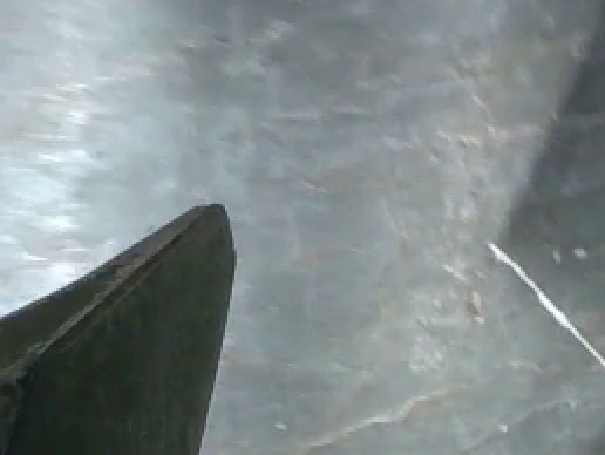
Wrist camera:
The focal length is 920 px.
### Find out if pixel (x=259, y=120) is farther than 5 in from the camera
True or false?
true

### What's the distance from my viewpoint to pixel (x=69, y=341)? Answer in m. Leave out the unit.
0.10

